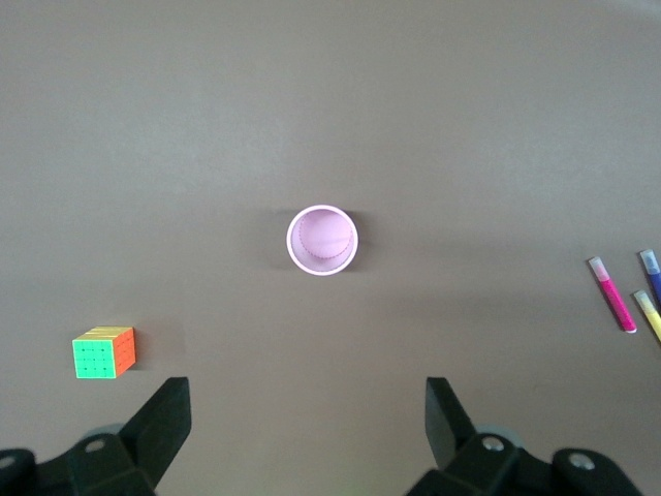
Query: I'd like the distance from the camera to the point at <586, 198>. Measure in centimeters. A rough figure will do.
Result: 59 cm
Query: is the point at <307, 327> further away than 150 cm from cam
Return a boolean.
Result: false
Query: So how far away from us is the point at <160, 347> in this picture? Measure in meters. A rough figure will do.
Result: 0.64 m
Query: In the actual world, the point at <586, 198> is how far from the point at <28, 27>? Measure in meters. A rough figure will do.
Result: 0.84 m
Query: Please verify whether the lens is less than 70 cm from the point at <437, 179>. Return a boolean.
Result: true
